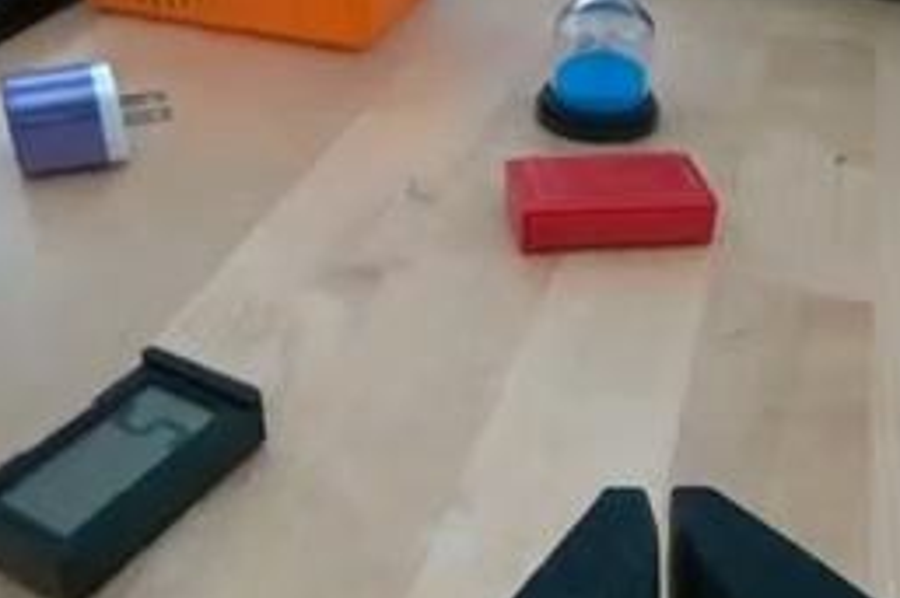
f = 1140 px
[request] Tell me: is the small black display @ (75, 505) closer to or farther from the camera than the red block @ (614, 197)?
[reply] Closer
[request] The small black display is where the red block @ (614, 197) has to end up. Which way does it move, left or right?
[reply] Left
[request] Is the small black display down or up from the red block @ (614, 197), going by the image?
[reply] Down
